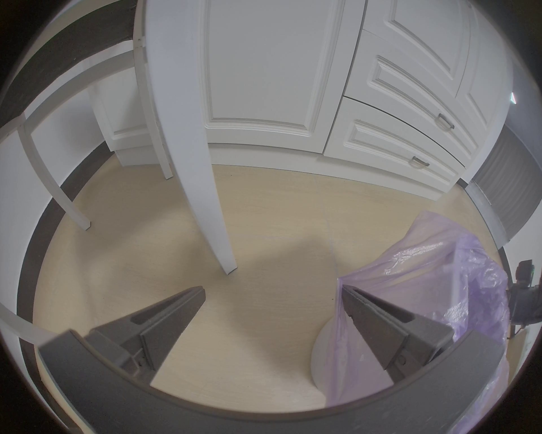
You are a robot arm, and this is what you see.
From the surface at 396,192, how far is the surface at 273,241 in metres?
0.593
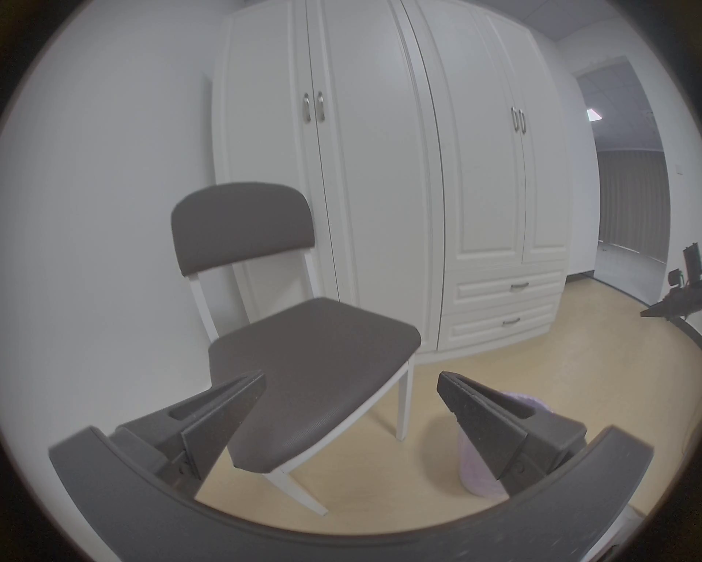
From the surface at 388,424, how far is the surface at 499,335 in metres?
0.679
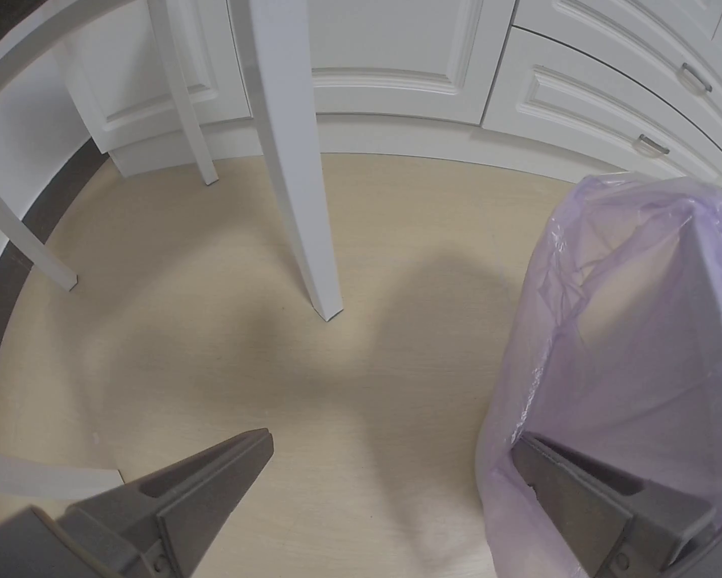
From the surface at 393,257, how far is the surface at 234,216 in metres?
0.261
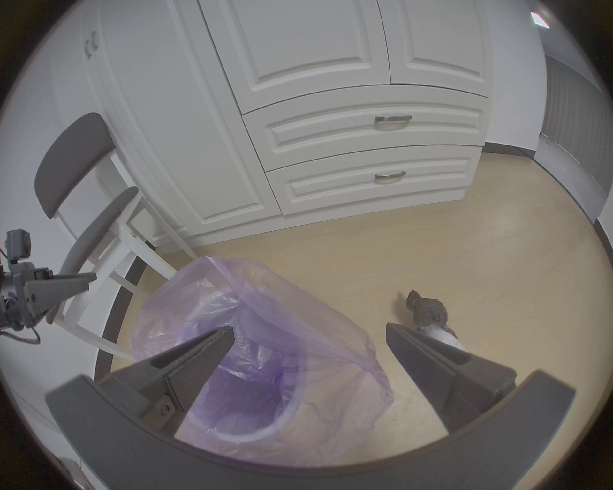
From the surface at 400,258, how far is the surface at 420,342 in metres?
0.485
